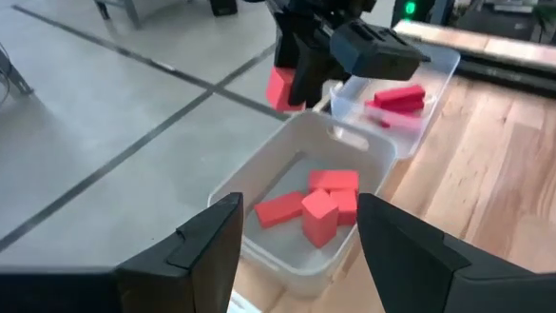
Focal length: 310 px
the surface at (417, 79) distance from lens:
56.2 cm
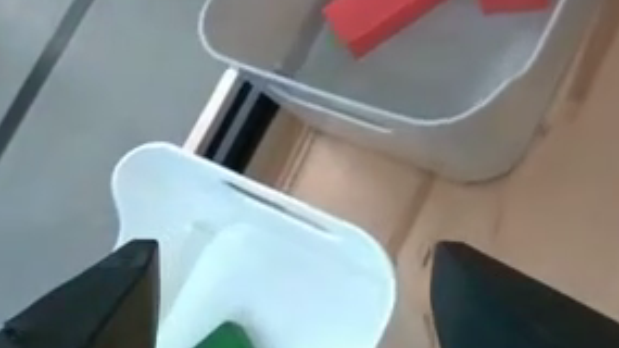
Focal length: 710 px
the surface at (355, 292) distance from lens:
31.4 cm
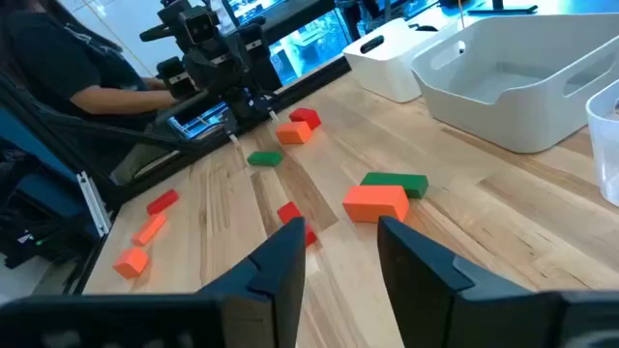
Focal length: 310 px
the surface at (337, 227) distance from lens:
36.1 cm
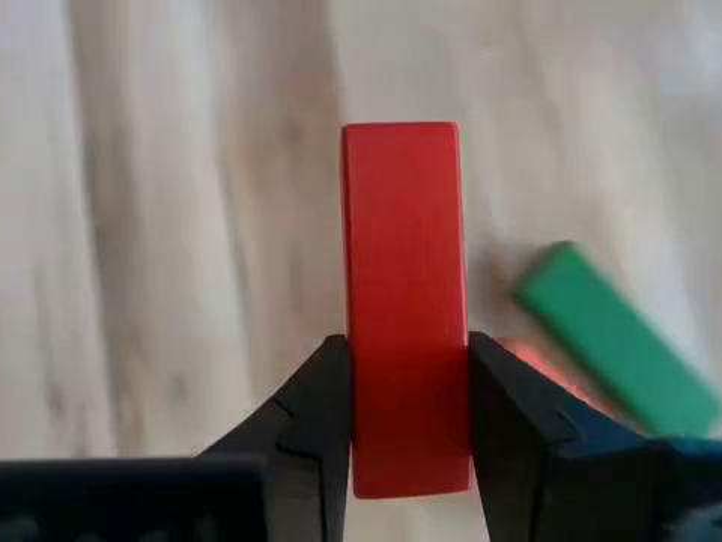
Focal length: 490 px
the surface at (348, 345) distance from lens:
9.8 cm
